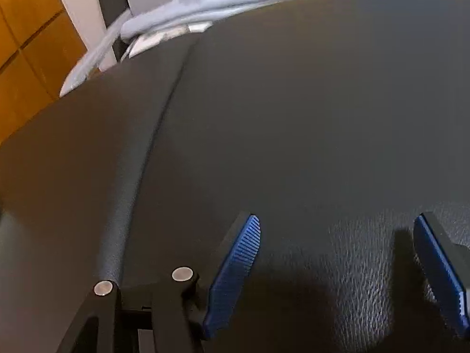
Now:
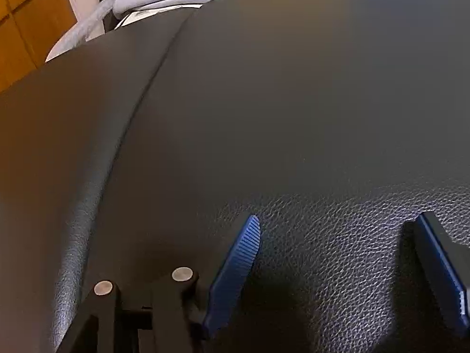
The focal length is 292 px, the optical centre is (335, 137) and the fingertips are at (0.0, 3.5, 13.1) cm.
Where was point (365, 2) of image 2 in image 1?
[363, 11]
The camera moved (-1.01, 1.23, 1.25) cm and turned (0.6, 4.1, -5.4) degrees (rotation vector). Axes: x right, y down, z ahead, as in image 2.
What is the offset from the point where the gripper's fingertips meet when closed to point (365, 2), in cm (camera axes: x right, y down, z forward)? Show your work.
In image 1: (363, 11)
Lens distortion: too large to triangulate
Estimated depth: about 30.7 cm
Right of the camera: about 3.5 cm
Down from the camera: about -15.4 cm
From the fingertips = (right, down, depth) - fingertips = (3.5, -15.4, 30.7) - (0.0, 3.5, 13.1) = (3.5, -18.9, 17.6) cm
Is that point where the fingertips would close? no
